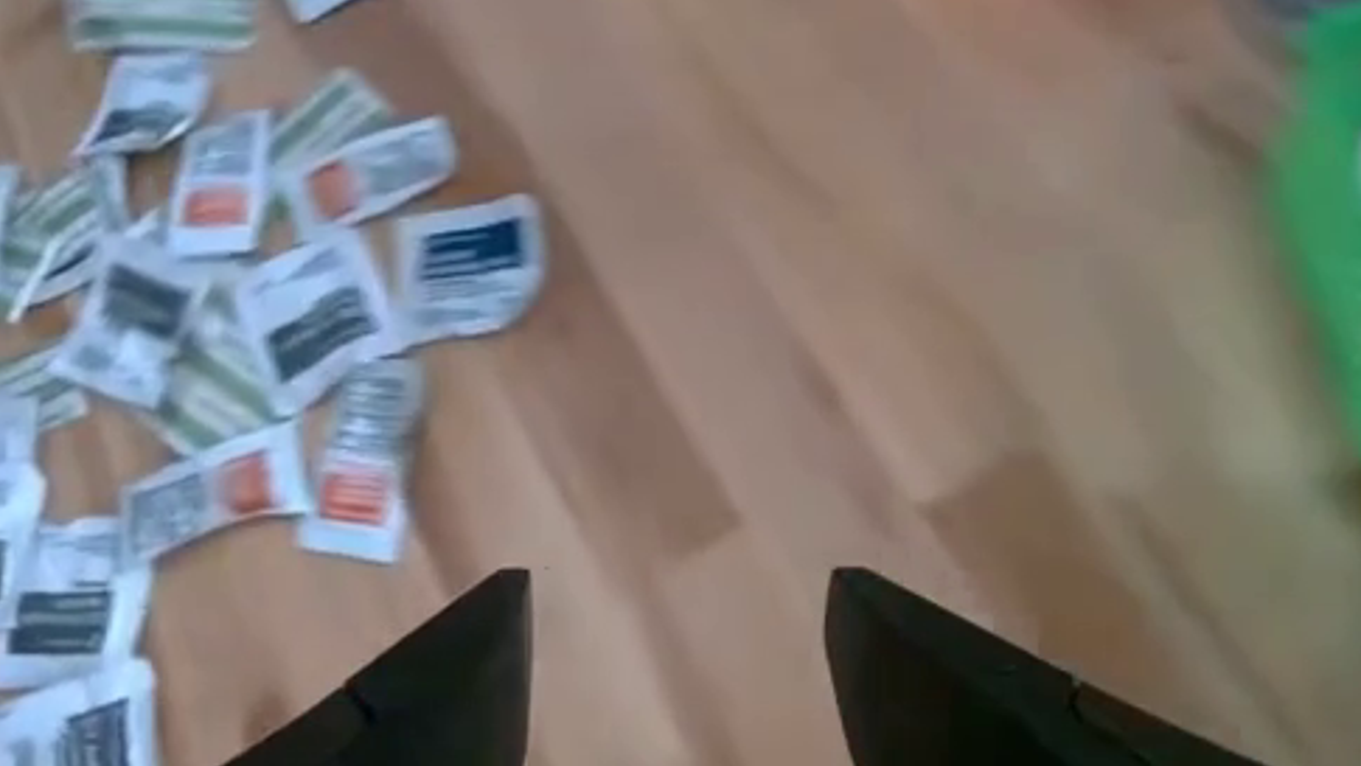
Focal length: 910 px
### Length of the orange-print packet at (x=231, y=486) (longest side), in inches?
Maybe 2.5 in.

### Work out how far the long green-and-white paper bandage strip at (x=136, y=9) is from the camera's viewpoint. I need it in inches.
Roughly 14.3 in from the viewpoint.

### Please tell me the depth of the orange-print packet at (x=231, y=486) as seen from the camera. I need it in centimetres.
Maybe 29.1 cm.

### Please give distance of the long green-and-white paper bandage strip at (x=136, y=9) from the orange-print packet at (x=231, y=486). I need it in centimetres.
Estimated: 21.4 cm.

